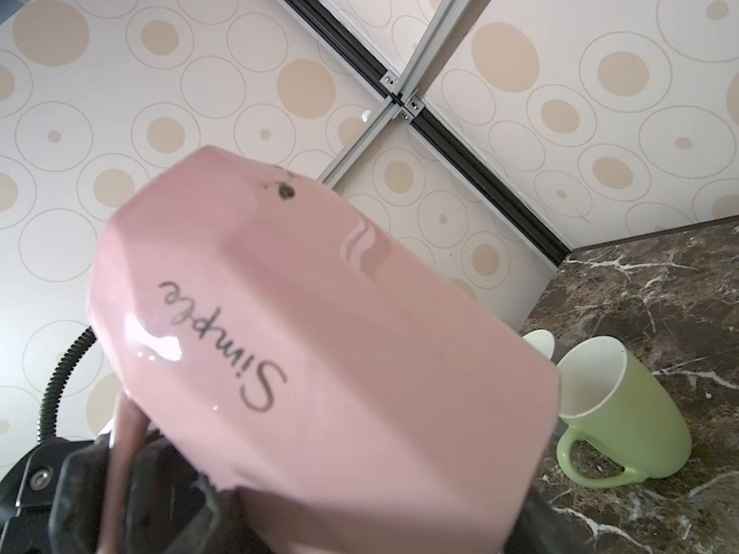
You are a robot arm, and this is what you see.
Does the pale green mug seen at (618, 409) fall short of being as far from the camera as the pink mug seen at (336, 385)?
[1] yes
[2] no
Answer: [2] no
To bring the pink mug seen at (336, 385) into the middle of the view after focusing on the pale green mug seen at (618, 409), should I tell the operator to pan right or left?
[1] left
[2] right
Answer: [1] left
Suppose the pink mug seen at (336, 385) got nudged directly toward the pale green mug seen at (618, 409). Would it move to the left or right in the image?
[1] right
[2] left
Answer: [1] right
